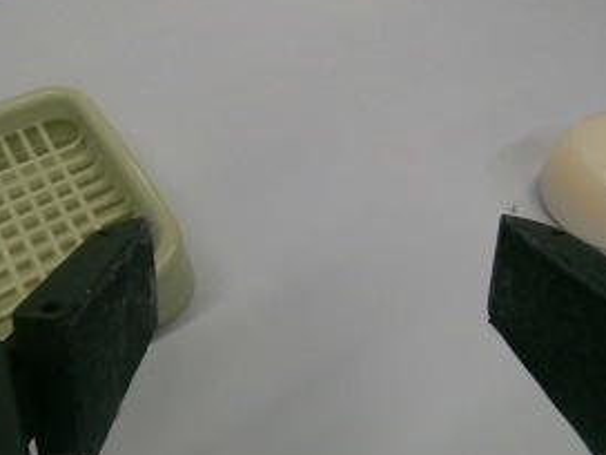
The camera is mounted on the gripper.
> At which pixel can you see the table, and how far away, in mm?
(337,85), 286 mm
> I want to know how far the soap dish is from the camera. Report lengths in mm. A rough figure will do. Answer in a sentence.
The camera sees the soap dish at a depth of 200 mm.
